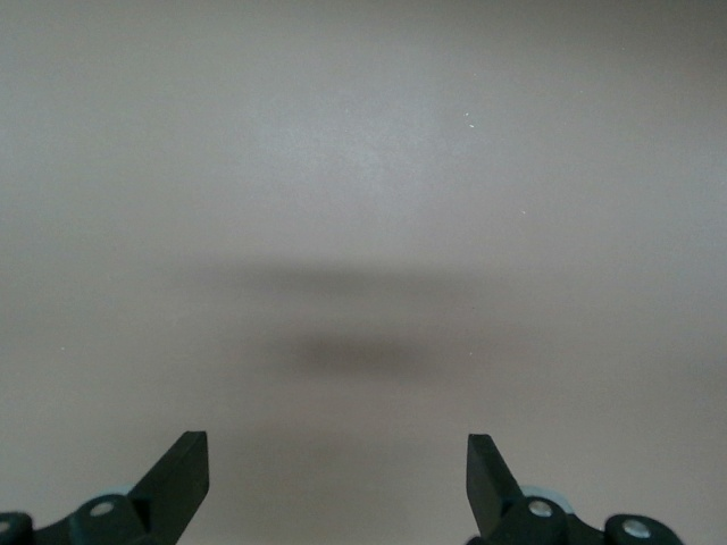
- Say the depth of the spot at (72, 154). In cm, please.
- It's about 43.9 cm away.
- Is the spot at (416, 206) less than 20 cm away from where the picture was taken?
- No.
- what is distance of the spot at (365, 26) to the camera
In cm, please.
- The depth is 42.4 cm.
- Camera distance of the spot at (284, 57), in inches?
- About 16.8 in from the camera.
